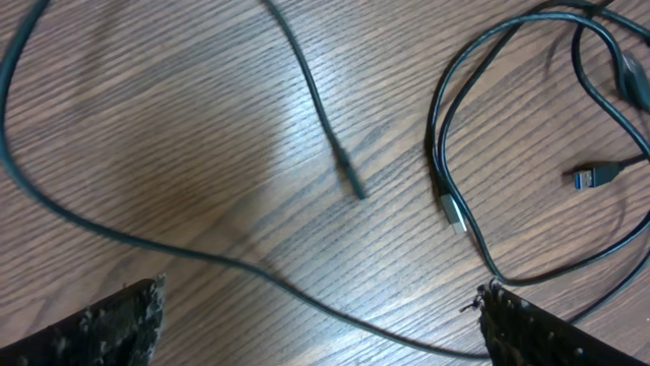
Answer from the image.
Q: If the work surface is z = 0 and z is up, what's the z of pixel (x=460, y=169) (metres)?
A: 0.000 meters
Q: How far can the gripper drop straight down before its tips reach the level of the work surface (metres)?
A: 0.127 meters
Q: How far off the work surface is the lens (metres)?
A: 0.215 meters
